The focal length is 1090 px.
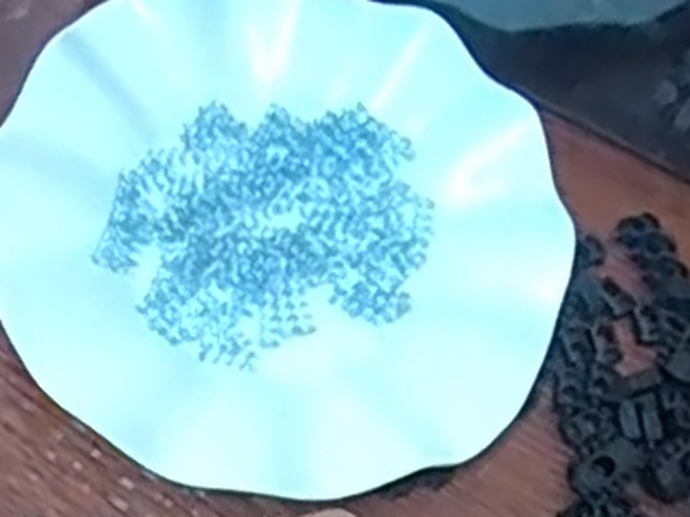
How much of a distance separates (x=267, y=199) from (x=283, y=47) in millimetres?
59

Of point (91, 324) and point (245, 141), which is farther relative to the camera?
point (245, 141)

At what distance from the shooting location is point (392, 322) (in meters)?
0.360

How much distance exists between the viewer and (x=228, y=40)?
1.276ft

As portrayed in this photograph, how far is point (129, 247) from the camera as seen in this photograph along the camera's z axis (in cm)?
35.4

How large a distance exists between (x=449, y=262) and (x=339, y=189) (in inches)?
1.79

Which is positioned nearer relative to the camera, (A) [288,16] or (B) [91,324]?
(B) [91,324]

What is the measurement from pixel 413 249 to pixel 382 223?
14mm

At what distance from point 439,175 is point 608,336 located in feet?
0.258

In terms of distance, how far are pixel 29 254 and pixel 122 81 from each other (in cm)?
7.4

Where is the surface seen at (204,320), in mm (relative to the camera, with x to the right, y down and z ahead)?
(-45, 20, 349)

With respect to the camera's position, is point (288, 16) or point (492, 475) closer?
point (492, 475)

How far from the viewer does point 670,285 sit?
38.2 cm

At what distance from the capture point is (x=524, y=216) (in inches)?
14.59

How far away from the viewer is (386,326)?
0.359 meters

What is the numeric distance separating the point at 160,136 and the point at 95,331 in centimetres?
7.7

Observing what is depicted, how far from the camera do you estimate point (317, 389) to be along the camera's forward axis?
345 millimetres

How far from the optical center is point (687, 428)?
1.167 ft

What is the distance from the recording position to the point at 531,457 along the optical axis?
1.163 ft

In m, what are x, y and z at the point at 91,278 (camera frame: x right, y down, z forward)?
(-0.081, 0.006, 0.343)

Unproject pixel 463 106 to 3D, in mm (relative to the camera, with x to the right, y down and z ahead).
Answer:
(41, -53, 388)
